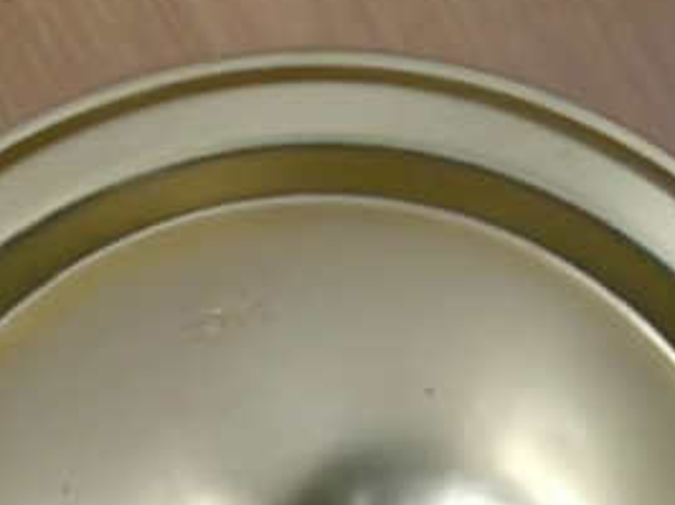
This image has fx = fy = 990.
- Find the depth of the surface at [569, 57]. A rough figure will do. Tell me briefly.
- That's 221mm.
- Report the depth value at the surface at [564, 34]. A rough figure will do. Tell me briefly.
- I'd say 222mm.
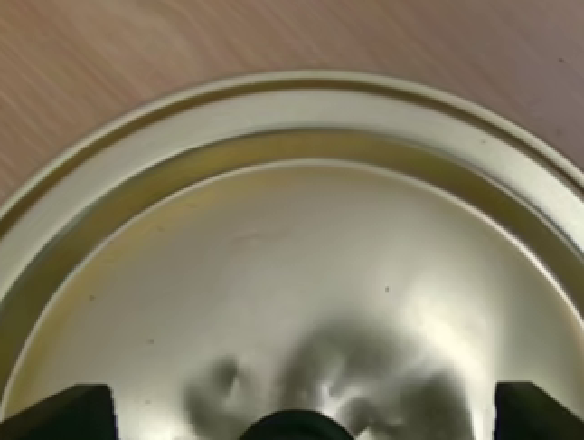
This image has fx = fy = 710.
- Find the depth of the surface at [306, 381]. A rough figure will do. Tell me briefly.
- That's 145mm.
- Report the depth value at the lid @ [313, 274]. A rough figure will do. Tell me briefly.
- I'd say 151mm.
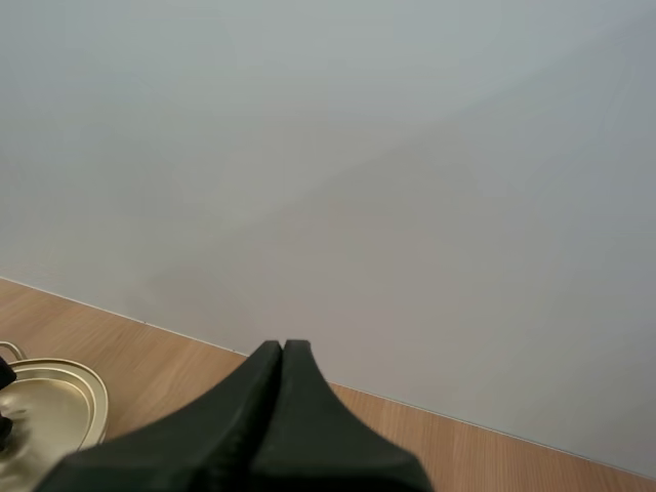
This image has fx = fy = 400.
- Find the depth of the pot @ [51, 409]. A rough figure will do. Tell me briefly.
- That's 354mm.
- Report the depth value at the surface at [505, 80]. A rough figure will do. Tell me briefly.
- I'd say 281mm.
